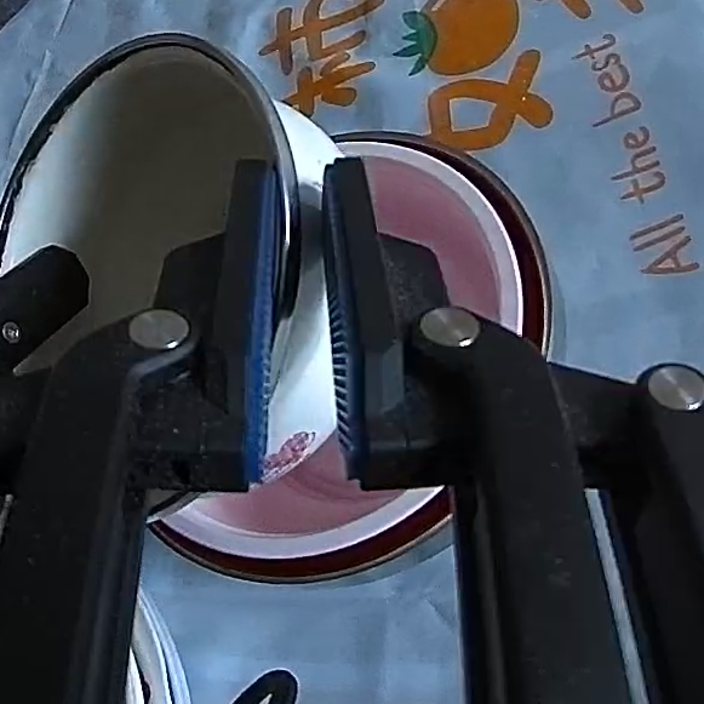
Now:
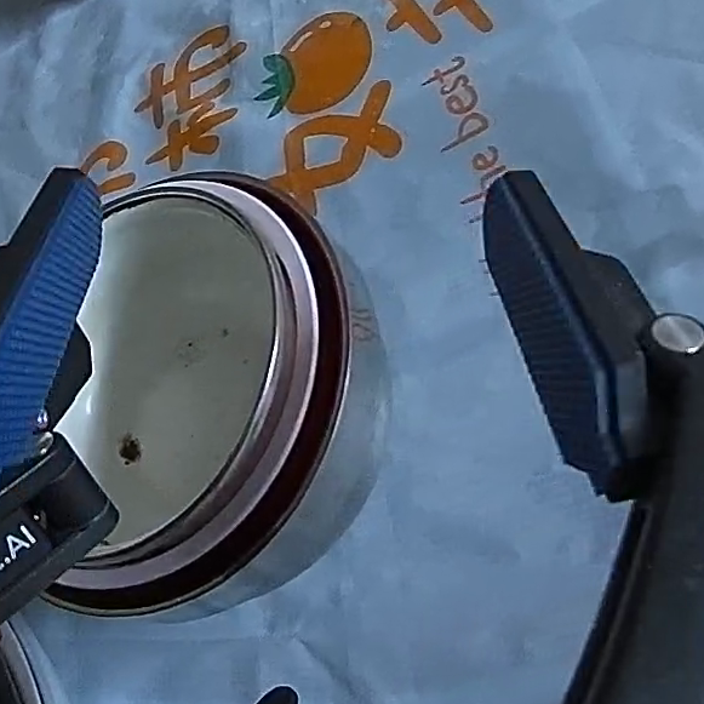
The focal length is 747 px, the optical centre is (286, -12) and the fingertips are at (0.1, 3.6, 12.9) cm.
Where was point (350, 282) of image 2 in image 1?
[546, 251]
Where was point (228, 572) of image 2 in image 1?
[404, 544]
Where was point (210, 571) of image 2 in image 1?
[387, 547]
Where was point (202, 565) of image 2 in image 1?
[381, 541]
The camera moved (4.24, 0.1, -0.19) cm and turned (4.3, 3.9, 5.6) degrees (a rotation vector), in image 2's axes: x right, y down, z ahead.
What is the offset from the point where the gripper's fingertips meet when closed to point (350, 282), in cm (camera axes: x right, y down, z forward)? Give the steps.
Match in image 1: (546, 251)
Lens distortion: too large to triangulate
Estimated depth ≈ 16.2 cm
Right of the camera ≈ 1.5 cm
Down from the camera ≈ 6.8 cm
Offset = (right, down, depth) - fingertips = (1.5, 6.8, 16.2) - (0.1, 3.6, 12.9) = (1.4, 3.2, 3.3) cm
Between the fingers? no
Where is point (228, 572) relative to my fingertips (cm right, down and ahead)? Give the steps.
Match in image 1: (404, 544)
Lens distortion: too large to triangulate
Estimated depth ≈ 11.5 cm
Right of the camera ≈ -1.2 cm
Down from the camera ≈ 11.7 cm
Offset = (right, down, depth) - fingertips = (-1.2, 11.7, 11.5) - (0.1, 3.6, 12.9) = (-1.3, 8.1, -1.4) cm
Between the fingers? no
